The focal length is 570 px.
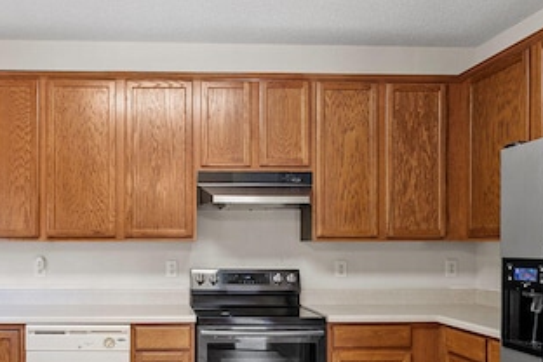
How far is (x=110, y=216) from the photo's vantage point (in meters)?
3.38

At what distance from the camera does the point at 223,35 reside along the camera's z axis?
3.65m

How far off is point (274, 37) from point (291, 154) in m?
0.74

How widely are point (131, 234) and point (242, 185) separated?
2.47ft

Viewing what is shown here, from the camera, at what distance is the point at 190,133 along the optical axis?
354cm

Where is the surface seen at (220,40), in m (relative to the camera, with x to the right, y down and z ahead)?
(-0.35, -0.89, 3.74)

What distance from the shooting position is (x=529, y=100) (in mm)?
3257

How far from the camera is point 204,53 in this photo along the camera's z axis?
12.4 ft

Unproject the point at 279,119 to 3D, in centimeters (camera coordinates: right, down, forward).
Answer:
(3, -38, 367)

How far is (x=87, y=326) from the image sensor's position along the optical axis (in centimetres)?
304

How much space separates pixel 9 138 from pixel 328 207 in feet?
6.64

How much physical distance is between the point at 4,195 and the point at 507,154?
8.78 ft

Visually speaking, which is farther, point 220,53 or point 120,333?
point 220,53

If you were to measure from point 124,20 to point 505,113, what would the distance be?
7.25 ft

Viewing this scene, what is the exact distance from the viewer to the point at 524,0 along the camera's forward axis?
11.2 ft

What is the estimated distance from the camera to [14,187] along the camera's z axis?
3.28 meters

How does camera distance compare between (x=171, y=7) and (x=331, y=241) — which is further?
(x=331, y=241)

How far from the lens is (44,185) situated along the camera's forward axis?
3.31m

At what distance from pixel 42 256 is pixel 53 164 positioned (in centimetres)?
66

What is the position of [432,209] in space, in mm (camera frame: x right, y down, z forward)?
(990, 198, 3804)

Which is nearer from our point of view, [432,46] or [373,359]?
[373,359]
